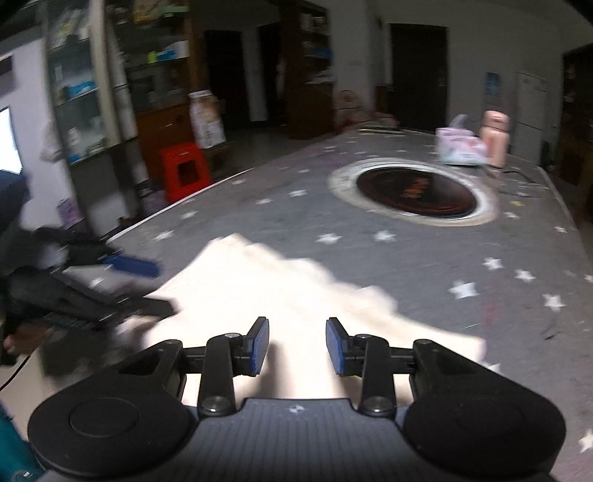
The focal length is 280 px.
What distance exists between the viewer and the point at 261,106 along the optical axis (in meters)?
4.423

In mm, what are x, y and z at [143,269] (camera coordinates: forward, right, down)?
(242, -150, 12)

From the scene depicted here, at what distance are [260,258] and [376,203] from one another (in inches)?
9.15

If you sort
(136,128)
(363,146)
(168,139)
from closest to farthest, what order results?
(363,146) < (136,128) < (168,139)

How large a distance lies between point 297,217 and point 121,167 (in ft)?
5.693

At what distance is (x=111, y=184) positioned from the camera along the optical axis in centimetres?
154.9

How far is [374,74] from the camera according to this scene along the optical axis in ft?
11.298

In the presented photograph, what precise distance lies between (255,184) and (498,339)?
0.453m

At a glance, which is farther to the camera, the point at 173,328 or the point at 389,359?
the point at 173,328

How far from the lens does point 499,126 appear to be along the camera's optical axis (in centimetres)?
50.1

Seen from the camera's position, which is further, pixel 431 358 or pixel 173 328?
pixel 173 328

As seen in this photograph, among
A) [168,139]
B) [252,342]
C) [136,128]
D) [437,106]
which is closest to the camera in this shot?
[252,342]

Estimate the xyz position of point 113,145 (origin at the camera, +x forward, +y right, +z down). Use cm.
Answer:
(131.7, -111.7, -68.6)

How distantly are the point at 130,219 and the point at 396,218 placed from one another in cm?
191.7

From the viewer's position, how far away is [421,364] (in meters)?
0.071

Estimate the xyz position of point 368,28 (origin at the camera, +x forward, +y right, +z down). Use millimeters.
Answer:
(2922, 1068, -3370)

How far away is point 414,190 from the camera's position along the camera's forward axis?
0.452 metres

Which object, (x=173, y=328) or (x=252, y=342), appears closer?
(x=252, y=342)

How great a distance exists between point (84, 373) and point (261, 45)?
522.7 cm

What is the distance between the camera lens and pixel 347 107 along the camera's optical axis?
369.8 centimetres

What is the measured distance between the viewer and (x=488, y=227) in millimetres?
332

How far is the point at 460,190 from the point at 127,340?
0.566 metres

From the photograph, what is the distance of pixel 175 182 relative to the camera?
180.0 centimetres
